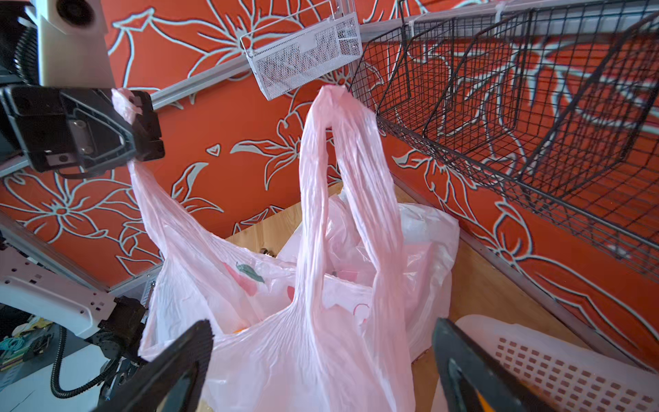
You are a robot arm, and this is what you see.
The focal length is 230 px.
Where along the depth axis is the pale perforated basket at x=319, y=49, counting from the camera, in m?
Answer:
It's about 0.514 m away.
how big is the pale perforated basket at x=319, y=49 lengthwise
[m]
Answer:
I make the pale perforated basket at x=319, y=49 about 0.253 m.
